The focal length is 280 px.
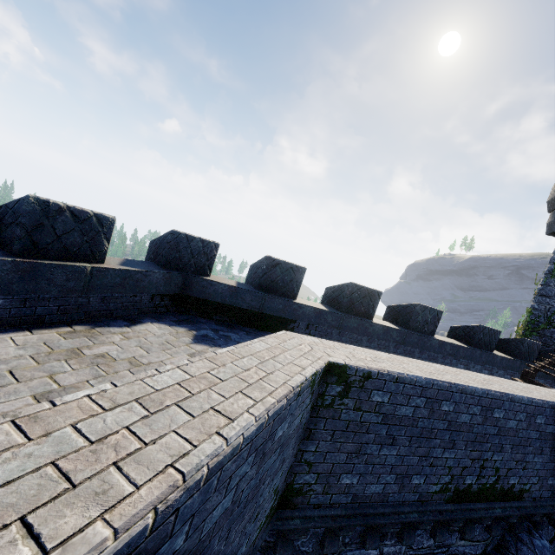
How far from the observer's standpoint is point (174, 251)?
677cm

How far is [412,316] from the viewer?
33.1ft

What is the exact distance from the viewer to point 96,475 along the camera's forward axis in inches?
51.6

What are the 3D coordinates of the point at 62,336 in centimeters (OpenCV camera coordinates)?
(-337, 93, 436)

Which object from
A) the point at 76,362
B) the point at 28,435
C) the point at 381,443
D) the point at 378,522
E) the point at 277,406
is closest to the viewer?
the point at 28,435

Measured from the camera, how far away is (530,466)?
6293mm

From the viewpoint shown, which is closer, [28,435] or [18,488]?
[18,488]

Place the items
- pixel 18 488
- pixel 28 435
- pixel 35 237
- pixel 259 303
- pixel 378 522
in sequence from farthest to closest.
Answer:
pixel 259 303
pixel 378 522
pixel 35 237
pixel 28 435
pixel 18 488

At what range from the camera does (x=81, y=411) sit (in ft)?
5.43

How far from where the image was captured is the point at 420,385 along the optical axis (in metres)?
4.71

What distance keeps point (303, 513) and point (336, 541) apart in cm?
177

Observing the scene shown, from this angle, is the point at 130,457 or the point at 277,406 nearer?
the point at 130,457

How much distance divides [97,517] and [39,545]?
19 centimetres

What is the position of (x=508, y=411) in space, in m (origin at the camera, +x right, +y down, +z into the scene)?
(4.69, 2.72, 5.64)

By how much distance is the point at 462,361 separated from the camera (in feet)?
35.8

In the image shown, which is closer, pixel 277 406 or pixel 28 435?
pixel 28 435

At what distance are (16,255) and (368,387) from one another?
5.62 meters

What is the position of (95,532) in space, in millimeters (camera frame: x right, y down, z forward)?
(-715, 1001, 1092)

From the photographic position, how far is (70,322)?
4.86m

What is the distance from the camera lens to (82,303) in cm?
495

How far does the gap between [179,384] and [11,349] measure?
300 centimetres

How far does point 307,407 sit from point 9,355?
3.85 meters

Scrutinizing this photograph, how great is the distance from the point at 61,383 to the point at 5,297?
172cm
